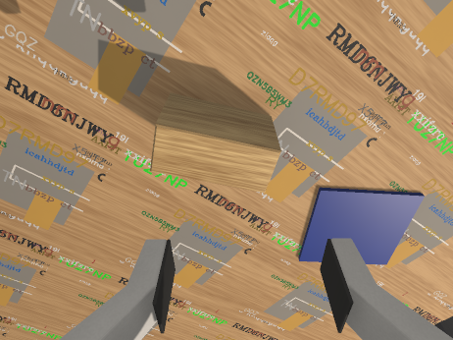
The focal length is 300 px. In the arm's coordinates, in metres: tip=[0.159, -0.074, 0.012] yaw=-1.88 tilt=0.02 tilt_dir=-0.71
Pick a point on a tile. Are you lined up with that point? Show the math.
Tile: pixel (359, 221)
Going straight down, the gripper lands at: (241, 161)
Error right in the picture ≈ 0.121 m
Error up in the picture ≈ -0.106 m
Picture right, in the arm's axes = (cos(yaw), sin(yaw)) = (cos(-1.88), sin(-1.88)) = (-0.304, -0.953)
Picture up, in the arm's axes = (-sin(yaw), cos(yaw)) = (0.953, -0.304)
Move = error right × picture right + error up × picture up = 0.121 × (-0.304, -0.953) + (-0.106) × (0.953, -0.304) = (-0.138, -0.083) m
New position = tip + move = (0.159, -0.074) + (-0.138, -0.083) = (0.021, -0.157) m
Length of the move = √((-0.138)² + (-0.083)²) = 0.161 m
Lined up (within 0.02 m)? 0.161 ≥ 0.02, so no
